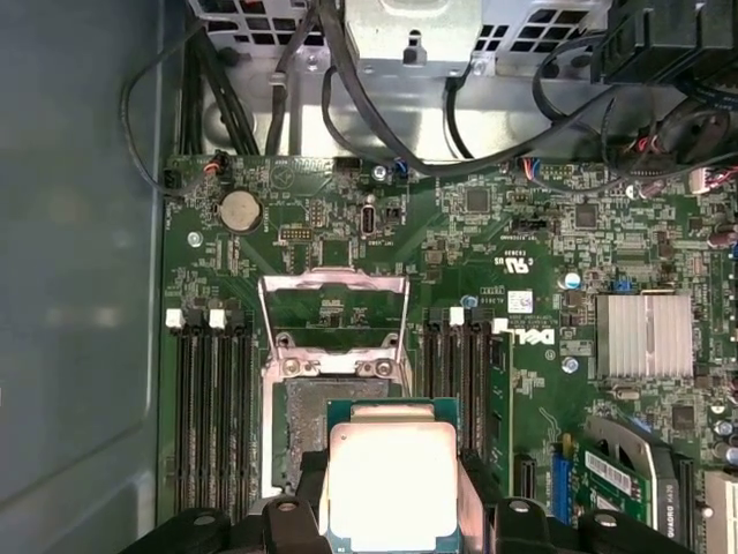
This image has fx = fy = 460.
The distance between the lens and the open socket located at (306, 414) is 228 mm.
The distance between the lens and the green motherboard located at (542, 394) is 237 mm.
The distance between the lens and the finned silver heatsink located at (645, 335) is 227 mm.
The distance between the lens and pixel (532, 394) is 236 mm.
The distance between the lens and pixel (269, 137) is 252 mm.
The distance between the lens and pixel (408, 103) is 256 mm.
